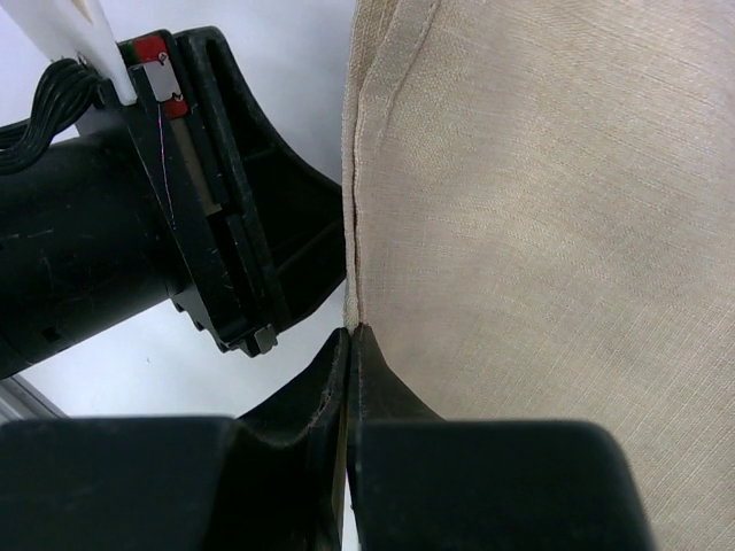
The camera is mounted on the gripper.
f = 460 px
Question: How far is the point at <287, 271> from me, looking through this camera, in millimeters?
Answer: 161 mm

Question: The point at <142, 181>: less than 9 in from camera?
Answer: Yes

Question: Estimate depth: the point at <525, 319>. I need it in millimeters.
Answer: 211 mm

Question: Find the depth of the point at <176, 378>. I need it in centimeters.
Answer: 31 cm

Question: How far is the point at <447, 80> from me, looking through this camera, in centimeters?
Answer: 19 cm

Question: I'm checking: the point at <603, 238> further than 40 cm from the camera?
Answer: No

